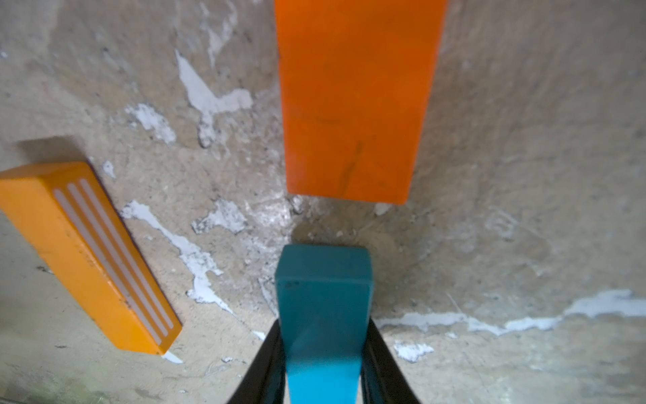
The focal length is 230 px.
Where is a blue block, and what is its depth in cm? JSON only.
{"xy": [324, 276], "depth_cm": 6.7}
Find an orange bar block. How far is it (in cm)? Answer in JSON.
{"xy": [55, 202], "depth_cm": 7.1}
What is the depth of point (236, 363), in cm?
12.9
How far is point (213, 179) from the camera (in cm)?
7.5
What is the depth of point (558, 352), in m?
0.085
